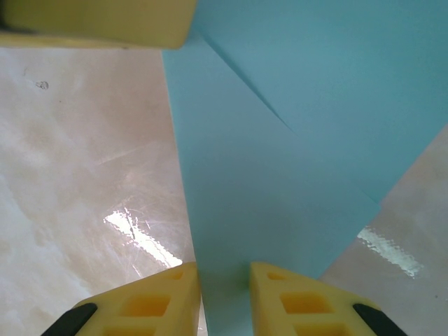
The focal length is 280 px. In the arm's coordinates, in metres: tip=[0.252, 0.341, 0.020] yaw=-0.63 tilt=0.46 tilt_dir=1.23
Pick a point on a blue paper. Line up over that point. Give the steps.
Blue paper: pixel (264, 202)
Spot straight below the gripper: (230, 263)
Offset right in the picture ≈ 0.014 m
Offset up in the picture ≈ 0.024 m
Picture right, in the arm's axes = (cos(yaw), sin(yaw)) = (cos(-0.63), sin(-0.63)) = (0.808, -0.589)
Picture up, in the arm's axes = (-sin(yaw), cos(yaw)) = (0.589, 0.808)
Move = offset right × picture right + offset up × picture up = 0.014 × (0.808, -0.589) + 0.024 × (0.589, 0.808) = (0.025, 0.011) m
Target = tip + move = (0.252, 0.341) + (0.025, 0.011) = (0.277, 0.352) m
Length of the move = √(0.025² + 0.011²) = 0.027 m
Already lined up (within 0.02 m)? 0.027 ≥ 0.02, so no
